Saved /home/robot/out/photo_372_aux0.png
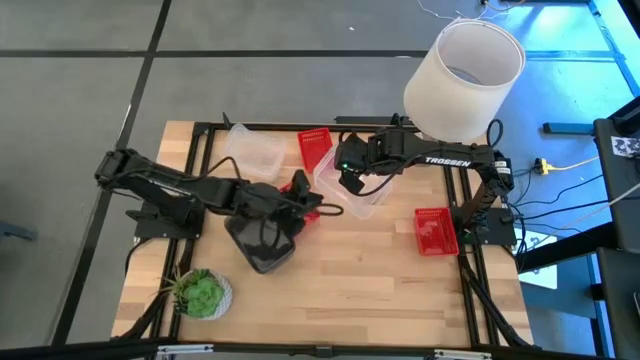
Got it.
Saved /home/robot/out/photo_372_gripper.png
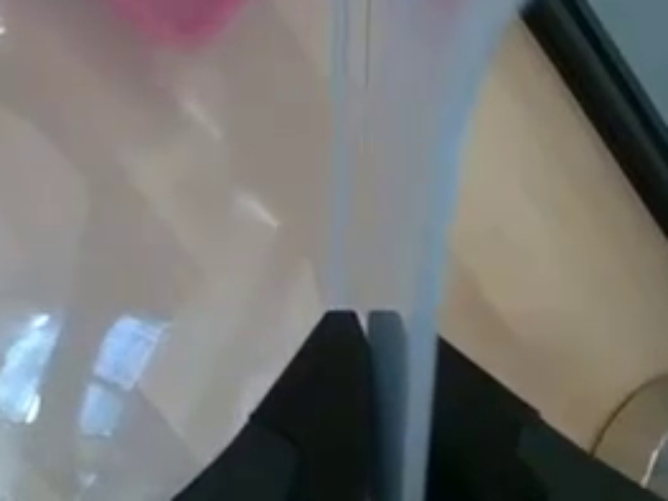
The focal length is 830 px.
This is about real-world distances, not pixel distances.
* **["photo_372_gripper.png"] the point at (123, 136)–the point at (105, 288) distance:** 6.2 centimeters.
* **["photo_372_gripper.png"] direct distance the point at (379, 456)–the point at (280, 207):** 27.4 centimeters.
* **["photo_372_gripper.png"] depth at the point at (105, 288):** 32.6 centimeters.
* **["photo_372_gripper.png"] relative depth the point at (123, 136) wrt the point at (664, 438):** -6.4 centimeters.
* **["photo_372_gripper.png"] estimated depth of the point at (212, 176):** 34.4 centimeters.
